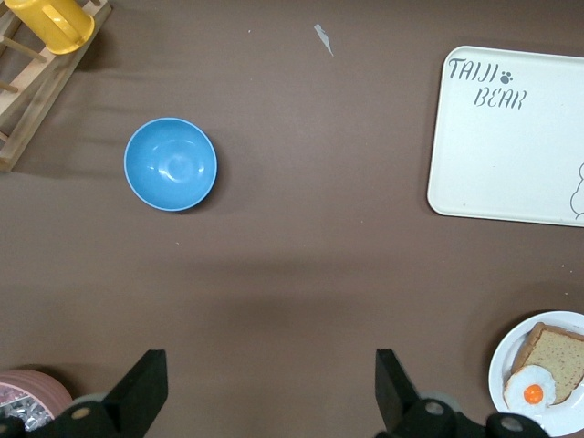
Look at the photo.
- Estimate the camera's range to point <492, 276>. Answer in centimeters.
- 58.9cm
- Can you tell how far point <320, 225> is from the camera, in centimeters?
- 57.5cm
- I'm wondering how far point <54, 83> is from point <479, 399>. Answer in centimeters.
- 87.3cm
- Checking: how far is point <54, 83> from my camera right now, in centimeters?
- 54.3cm
